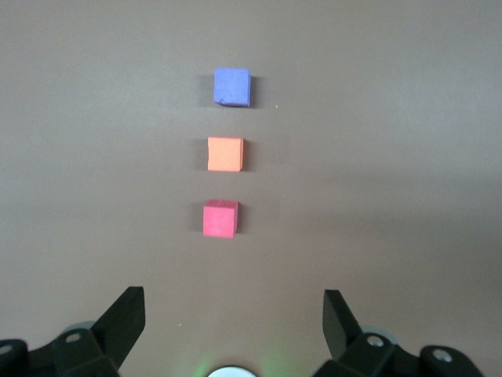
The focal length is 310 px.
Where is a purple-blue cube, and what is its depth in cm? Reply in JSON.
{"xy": [232, 82], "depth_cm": 53.4}
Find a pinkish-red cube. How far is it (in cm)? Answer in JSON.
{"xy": [220, 212], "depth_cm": 58.0}
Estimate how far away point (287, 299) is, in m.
0.669
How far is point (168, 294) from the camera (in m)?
0.684
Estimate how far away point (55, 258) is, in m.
0.682
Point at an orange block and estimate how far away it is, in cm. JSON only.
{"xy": [225, 149], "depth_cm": 55.1}
